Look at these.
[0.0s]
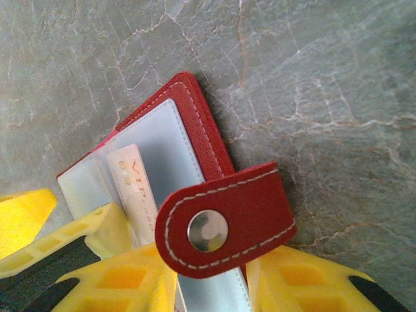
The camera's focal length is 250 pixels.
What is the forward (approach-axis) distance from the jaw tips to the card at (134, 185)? about 3.6cm
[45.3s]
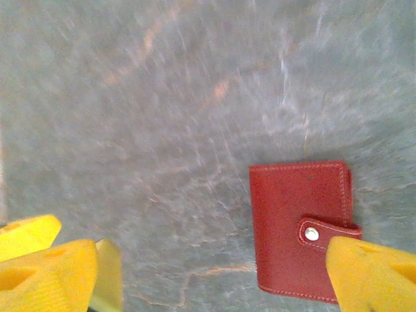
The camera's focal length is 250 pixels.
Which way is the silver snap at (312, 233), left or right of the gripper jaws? right
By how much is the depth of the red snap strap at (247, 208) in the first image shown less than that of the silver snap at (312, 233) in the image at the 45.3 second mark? 11.6cm
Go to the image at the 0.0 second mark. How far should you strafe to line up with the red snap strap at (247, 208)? right 1.0cm
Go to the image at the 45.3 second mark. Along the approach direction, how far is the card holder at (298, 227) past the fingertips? about 7.9cm
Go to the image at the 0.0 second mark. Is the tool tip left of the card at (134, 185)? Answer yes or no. no
